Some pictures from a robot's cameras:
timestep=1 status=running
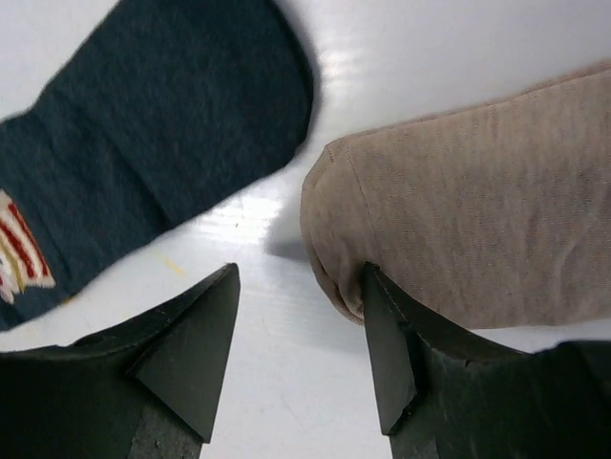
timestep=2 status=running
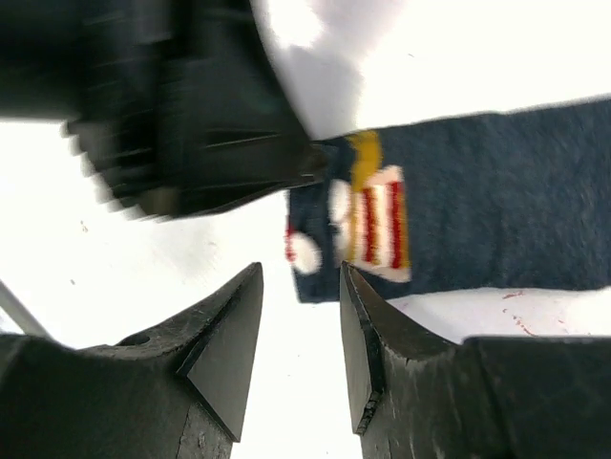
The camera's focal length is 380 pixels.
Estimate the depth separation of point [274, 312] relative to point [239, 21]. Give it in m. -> Measured from the camera, point [274, 312] sits behind point [239, 21] by 0.103 m.
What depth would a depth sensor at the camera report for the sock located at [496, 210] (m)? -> From the viewpoint of this photo, the sock located at [496, 210] is 0.161 m away.
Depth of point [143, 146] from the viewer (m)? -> The camera sees point [143, 146] at a depth of 0.102 m.
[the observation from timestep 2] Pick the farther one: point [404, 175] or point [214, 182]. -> Comparing how far point [404, 175] and point [214, 182] are from the camera, the farther is point [404, 175].
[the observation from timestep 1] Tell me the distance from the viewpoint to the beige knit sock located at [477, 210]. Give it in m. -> The range from the camera to the beige knit sock located at [477, 210] is 0.122 m.
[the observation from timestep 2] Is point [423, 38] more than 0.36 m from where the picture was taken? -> No.
